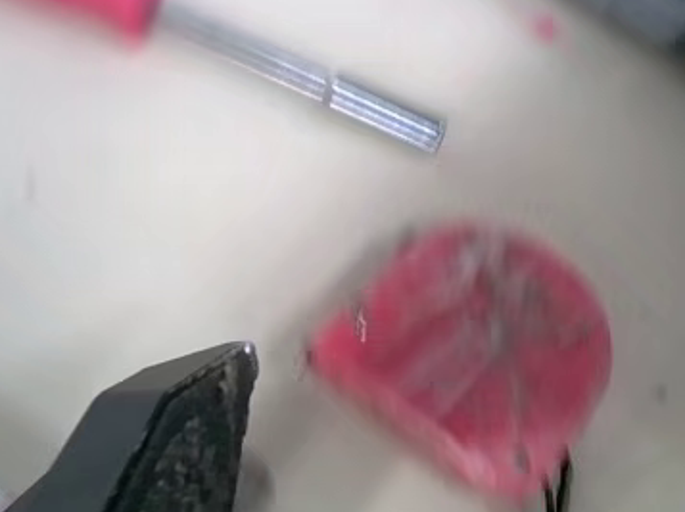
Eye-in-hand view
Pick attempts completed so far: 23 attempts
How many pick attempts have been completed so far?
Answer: 23 attempts
From where the camera sits, does the spot at pixel 465,286 lie nearer than the spot at pixel 321,69? Answer yes or no.
Answer: yes
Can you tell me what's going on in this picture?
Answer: A dark gripper tip reaches over a pale surface holding a rounded pinkish-red object with a dark cord and a tool with a metal shaft and pink handle.
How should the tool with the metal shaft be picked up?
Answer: Grasp it gently but firmly by its pink handle and lift it straight up.
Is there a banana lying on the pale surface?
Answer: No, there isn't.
the depth at the tape measure near 469,351 in m?
Answer: That's 0.157 meters.
